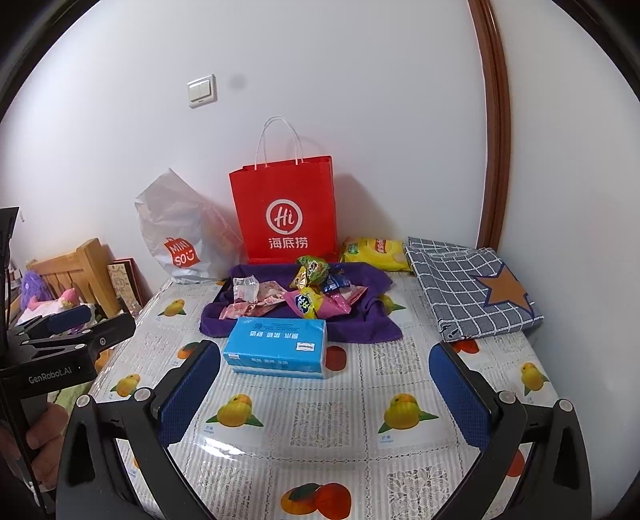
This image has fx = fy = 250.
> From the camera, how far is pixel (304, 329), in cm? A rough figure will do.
approx. 38cm
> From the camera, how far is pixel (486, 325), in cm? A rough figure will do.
approx. 38cm
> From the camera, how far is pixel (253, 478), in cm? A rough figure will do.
approx. 22cm
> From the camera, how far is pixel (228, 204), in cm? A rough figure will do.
approx. 66cm
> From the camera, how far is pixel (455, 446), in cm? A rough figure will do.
approx. 23cm
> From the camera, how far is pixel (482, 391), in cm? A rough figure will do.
approx. 7cm
